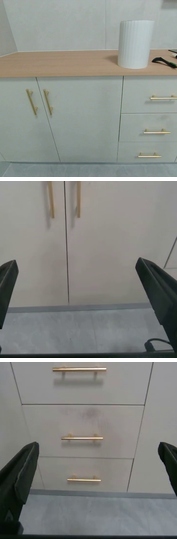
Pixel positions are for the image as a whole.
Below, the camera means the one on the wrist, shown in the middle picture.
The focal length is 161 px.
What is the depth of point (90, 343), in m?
0.76
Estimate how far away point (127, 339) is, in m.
0.77
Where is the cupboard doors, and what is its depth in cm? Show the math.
Position in the image: (105, 240)
Endpoints: (67, 242), (173, 242)
Span in pixels = 173 - 67 = 106 px
Real span ≈ 40.0 cm
Depth = focal length × real span / span in pixels = 161 × 40.0 / 106 = 60.8 cm
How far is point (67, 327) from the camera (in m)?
0.83
